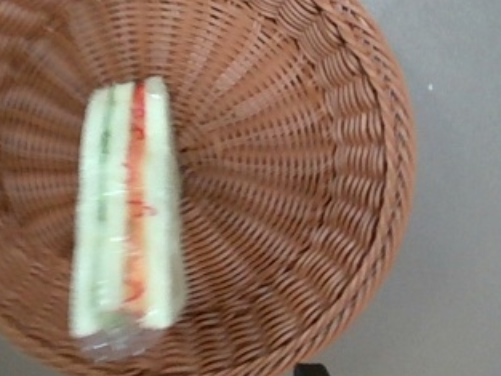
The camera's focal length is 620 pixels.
Input: Suppose you stand behind the camera facing the same way. Which shoulder, right or left, is the sandwich near [125, 216] farther from?
Output: right
Input: If only the right half of the picture were kept, would the part of the basket near [351, 39] be cropped out?
Output: no
Input: A hand reaching in from which edge of the photo is less likely to knock the basket near [351, 39], left or right?
Output: left
